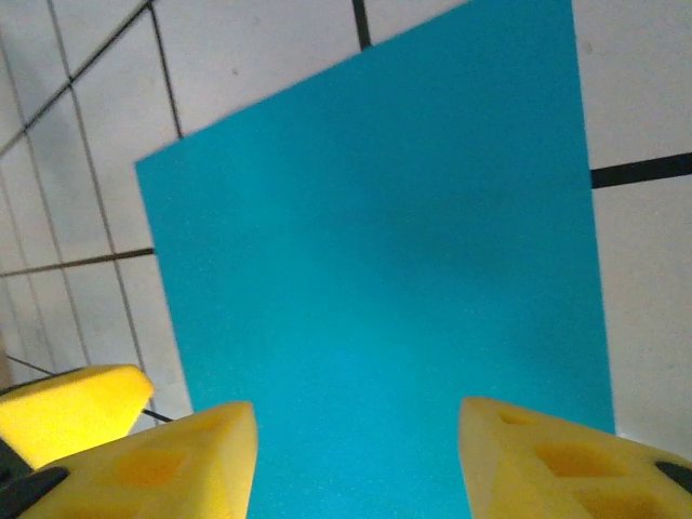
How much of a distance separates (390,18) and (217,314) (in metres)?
0.137

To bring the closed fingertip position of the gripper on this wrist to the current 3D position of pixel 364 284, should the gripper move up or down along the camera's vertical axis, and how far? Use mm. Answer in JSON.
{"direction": "up", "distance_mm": 28}

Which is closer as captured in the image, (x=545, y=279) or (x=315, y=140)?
(x=545, y=279)

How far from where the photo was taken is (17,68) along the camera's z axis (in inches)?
11.26

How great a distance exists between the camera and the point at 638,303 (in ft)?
0.284

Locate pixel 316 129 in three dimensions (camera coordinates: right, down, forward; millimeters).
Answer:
(-9, -41, 131)

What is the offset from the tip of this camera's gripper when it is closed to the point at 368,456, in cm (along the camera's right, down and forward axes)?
(0.6, 3.3, 5.5)

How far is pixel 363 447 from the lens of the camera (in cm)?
14.8

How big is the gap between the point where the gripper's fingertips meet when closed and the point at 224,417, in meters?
0.028

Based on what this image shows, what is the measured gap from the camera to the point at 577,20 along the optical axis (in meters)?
0.083

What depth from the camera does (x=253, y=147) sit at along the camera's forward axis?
0.495 ft

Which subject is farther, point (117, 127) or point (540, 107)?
point (117, 127)

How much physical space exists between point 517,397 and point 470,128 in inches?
2.67

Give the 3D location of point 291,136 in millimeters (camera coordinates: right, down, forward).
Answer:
(-18, -41, 138)

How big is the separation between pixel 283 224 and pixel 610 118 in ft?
0.329

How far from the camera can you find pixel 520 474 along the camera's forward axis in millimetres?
61

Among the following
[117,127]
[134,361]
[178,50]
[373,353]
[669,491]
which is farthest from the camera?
[134,361]

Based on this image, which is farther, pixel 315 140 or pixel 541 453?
pixel 315 140

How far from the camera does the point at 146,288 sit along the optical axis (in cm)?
23.2

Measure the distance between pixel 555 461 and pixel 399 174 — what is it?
7.5 centimetres

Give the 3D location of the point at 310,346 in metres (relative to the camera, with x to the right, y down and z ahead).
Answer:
(-0.013, 0.030, 0.154)

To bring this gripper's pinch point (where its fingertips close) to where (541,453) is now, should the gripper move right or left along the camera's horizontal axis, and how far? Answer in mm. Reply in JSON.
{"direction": "right", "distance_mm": 30}

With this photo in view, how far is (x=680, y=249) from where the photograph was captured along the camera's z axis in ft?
0.263

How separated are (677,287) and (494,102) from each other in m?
0.053

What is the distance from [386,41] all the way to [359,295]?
2.83 inches

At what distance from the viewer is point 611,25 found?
0.261 feet

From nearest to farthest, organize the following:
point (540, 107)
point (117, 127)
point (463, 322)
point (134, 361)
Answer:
point (540, 107)
point (463, 322)
point (117, 127)
point (134, 361)
